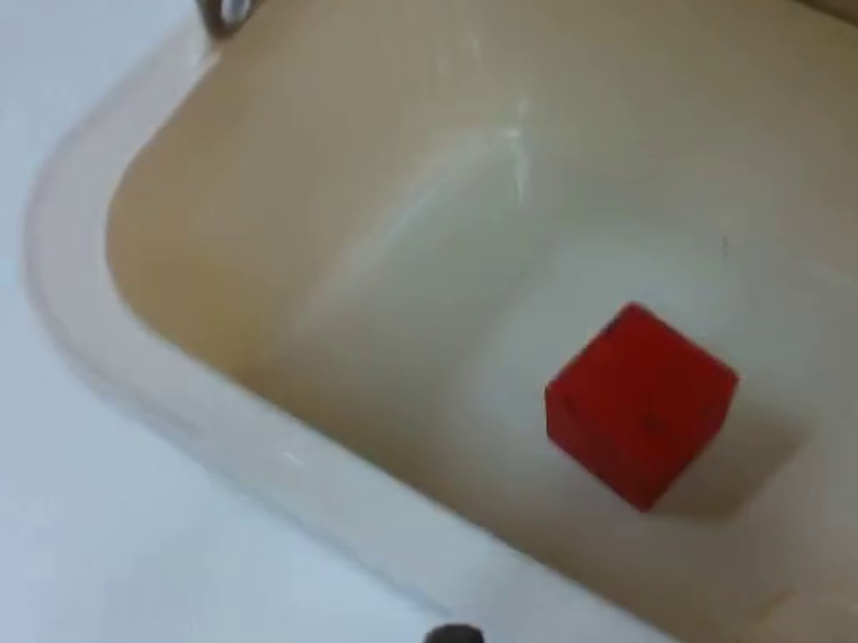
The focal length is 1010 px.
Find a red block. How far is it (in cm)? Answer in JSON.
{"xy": [642, 403], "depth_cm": 35.5}
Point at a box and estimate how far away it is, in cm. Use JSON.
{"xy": [332, 495], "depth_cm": 25.5}
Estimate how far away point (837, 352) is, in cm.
42.5
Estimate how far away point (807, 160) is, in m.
0.395
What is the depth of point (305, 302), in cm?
43.2
